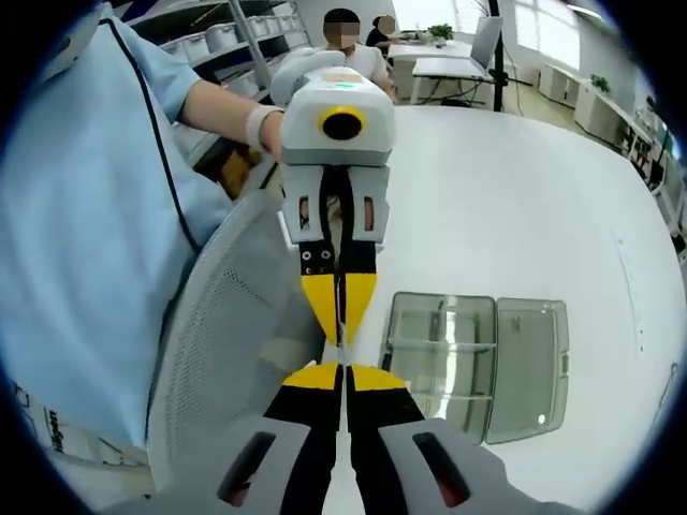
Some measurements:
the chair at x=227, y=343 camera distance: 22.5 centimeters
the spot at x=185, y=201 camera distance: 18.1 centimeters
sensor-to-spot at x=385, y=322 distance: 26.9 centimeters
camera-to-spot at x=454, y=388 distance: 20.5 centimeters
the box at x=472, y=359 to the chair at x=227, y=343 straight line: 28.5 centimeters
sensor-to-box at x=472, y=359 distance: 21.5 centimeters
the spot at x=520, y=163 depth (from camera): 34.5 centimeters
